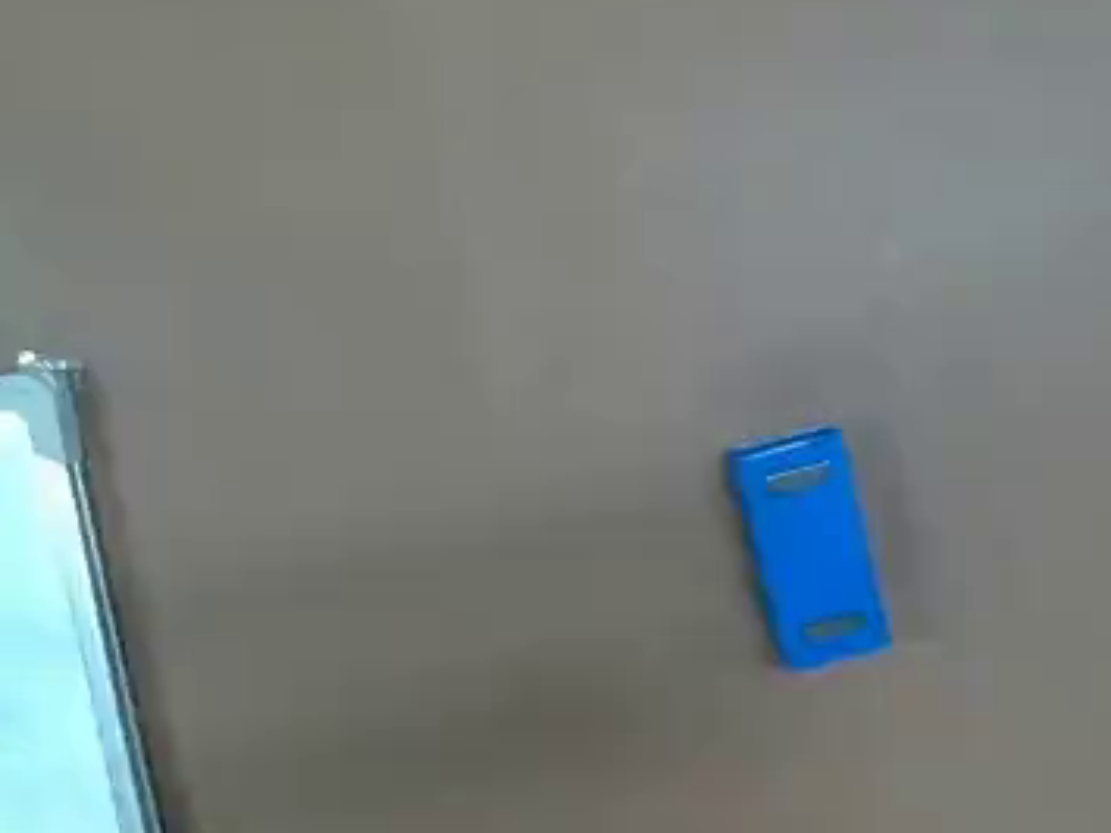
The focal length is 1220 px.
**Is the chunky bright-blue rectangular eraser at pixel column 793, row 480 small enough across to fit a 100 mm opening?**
Yes.

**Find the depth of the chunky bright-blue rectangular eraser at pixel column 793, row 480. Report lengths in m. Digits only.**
0.564

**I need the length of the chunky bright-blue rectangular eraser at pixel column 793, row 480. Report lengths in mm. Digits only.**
108

